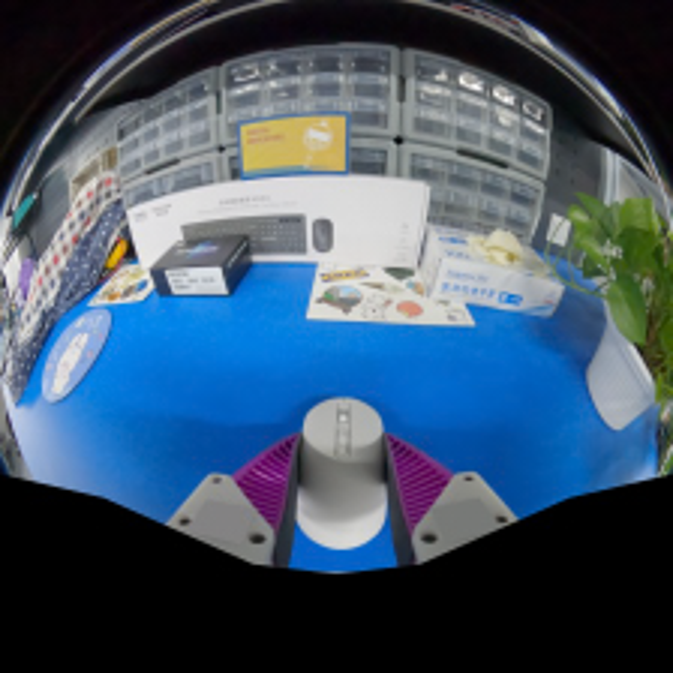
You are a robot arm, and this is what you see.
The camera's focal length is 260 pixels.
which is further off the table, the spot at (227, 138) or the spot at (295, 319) the spot at (227, 138)
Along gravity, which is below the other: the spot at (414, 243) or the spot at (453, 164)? the spot at (414, 243)
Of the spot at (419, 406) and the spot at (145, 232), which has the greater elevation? the spot at (145, 232)
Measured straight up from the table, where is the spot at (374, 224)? about 7.1 cm
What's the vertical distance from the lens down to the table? about 19.8 cm
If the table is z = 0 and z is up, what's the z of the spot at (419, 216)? about 9.0 cm
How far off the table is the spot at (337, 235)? about 5.1 cm
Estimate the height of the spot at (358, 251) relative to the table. about 2.8 cm
